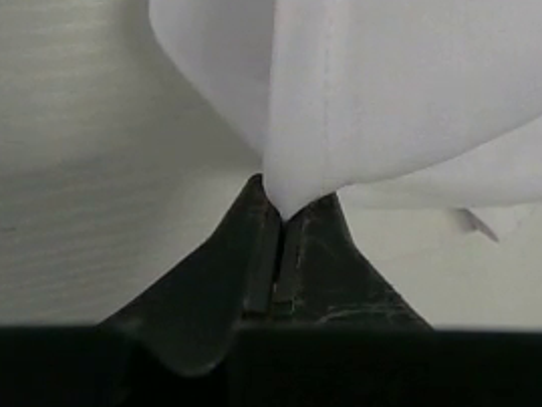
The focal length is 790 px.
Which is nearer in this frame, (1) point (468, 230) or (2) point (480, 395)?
(2) point (480, 395)

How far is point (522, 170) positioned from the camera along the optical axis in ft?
0.641

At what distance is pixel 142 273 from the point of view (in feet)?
0.675

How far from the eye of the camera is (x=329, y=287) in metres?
0.093

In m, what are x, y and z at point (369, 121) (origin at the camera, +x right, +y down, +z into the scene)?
(0.020, -0.017, 0.160)

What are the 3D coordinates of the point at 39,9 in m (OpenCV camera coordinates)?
(-0.049, -0.041, 0.166)

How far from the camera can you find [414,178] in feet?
0.643

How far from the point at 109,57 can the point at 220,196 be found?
0.155ft

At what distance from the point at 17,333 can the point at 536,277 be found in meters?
0.249

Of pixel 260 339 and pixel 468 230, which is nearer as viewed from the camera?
pixel 260 339

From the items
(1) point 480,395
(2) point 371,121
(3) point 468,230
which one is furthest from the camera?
(3) point 468,230

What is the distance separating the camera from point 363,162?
16.0cm

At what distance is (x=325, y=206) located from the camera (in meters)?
0.126

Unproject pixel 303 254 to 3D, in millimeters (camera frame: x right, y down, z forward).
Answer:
(4, 6, 103)

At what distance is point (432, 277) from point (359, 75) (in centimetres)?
10.7

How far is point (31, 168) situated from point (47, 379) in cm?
15.4

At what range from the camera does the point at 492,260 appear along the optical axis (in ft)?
0.829

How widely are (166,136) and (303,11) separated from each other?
0.060 metres

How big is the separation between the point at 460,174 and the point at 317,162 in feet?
0.207

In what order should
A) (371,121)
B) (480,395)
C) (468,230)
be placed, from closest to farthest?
1. (480,395)
2. (371,121)
3. (468,230)

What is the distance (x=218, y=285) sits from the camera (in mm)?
94

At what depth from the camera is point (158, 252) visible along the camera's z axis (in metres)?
0.205
